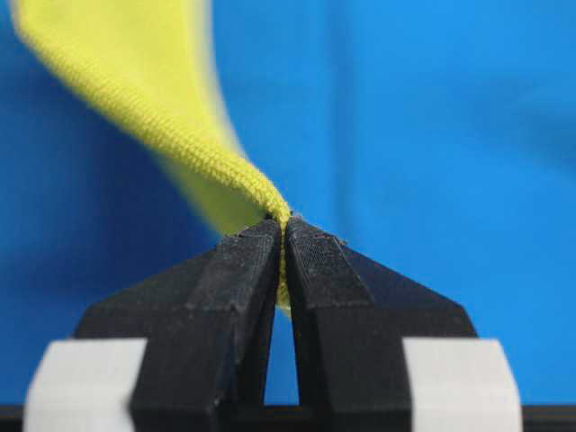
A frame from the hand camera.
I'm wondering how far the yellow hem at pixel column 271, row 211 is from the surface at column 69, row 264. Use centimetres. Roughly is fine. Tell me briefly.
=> Straight line: 20 cm.
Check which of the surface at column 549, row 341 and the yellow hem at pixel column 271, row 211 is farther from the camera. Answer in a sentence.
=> I think the surface at column 549, row 341.
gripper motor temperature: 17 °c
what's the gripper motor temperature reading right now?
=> 17 °c
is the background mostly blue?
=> yes, it's mostly blue.
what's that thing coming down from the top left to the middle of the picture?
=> it's a piece of yellow fabric with a thick edge.
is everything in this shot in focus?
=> no, the gripper tips look fairly sharp but the stuff behind them is blurry.
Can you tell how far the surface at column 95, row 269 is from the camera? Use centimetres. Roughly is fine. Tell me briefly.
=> Roughly 32 cm.
